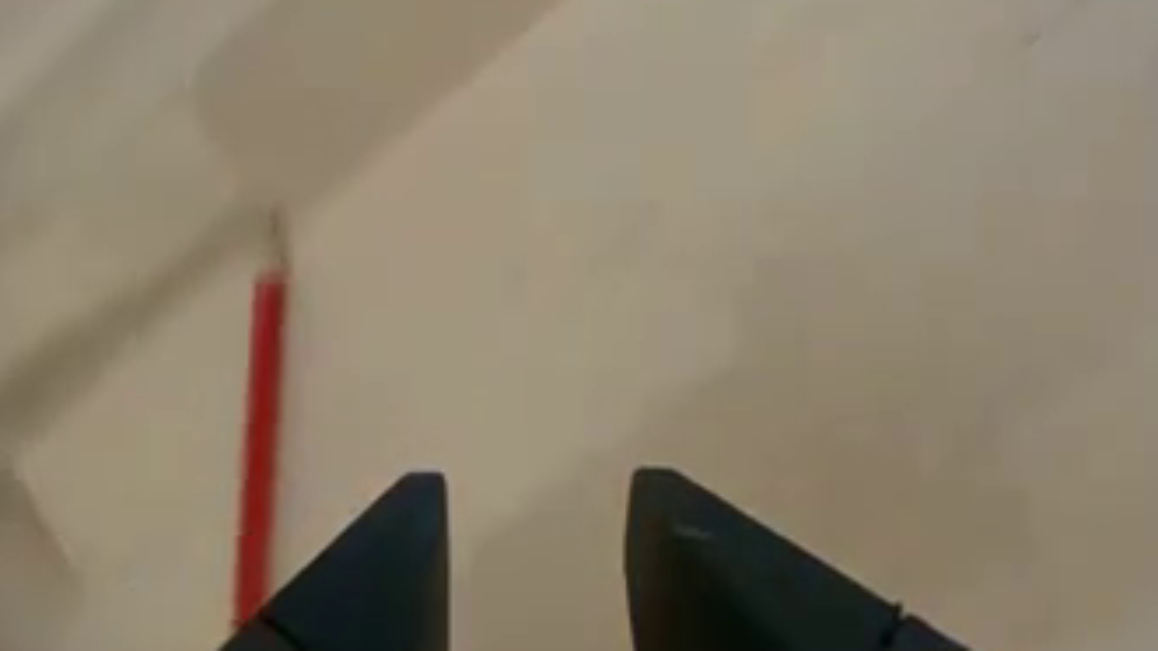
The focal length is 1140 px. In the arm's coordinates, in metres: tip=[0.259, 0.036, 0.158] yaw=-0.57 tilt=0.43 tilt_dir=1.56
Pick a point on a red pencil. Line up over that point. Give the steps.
Red pencil: at (271, 288)
Where the gripper would land: (640, 422)
Offset right in the image ~ -0.096 m
Offset up in the image ~ 0.033 m
Image right, in the arm's axes = (cos(yaw), sin(yaw)) = (cos(-0.57), sin(-0.57)) = (0.842, -0.540)
Image up, in the arm's axes = (-sin(yaw), cos(yaw)) = (0.540, 0.842)
Move = offset right * image right + offset up * image up = -0.096 * (0.842, -0.540) + 0.033 * (0.540, 0.842) = (-0.063, 0.080) m
New position = tip + move = (0.259, 0.036) + (-0.063, 0.080) = (0.196, 0.116) m
Distance to move = sqrt((-0.063)**2 + 0.080**2) = 0.102 m
Lined up already (within 0.02 m)? 0.102 >= 0.02, so no
